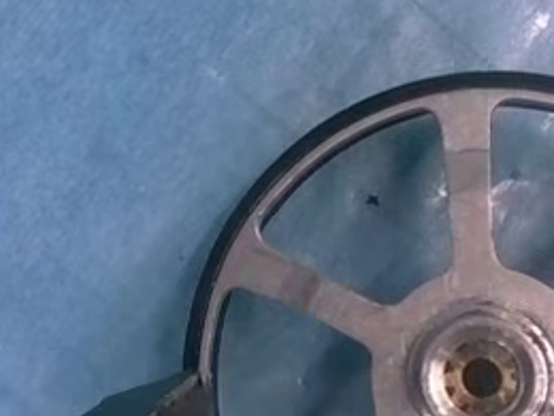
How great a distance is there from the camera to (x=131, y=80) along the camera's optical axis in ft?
0.445

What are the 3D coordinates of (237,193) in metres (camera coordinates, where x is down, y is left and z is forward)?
(-0.002, 0.006, 0.131)

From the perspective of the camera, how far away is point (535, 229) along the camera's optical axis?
12.4 centimetres

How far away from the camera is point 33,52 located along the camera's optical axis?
13.7 centimetres

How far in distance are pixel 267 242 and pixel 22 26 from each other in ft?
0.165

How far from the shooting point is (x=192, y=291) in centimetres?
12.9

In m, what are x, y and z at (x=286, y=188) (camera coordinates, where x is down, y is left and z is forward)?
(-0.002, -0.002, 0.124)

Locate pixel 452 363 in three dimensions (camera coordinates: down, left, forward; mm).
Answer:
(21, -23, 108)

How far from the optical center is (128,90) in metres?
0.135

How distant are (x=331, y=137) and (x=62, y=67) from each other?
0.045 meters

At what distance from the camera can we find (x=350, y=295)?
115 millimetres

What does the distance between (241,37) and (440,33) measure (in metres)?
0.030

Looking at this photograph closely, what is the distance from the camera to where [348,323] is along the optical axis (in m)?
0.115

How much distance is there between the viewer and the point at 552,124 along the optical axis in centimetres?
12.8

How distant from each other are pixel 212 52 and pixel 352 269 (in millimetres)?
40

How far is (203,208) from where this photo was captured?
0.132 m
